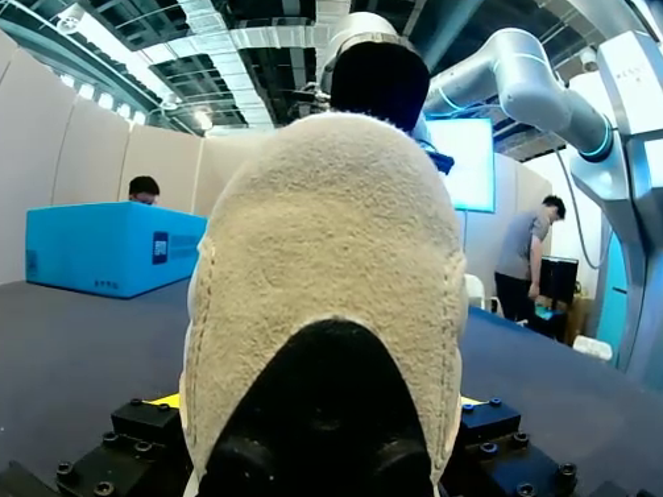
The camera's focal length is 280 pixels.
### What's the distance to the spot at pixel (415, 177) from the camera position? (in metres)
0.07

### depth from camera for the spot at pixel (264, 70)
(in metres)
4.86

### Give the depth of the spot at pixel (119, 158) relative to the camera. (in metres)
1.79

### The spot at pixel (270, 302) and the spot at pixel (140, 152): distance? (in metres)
2.73

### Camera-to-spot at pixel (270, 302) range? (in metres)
0.06

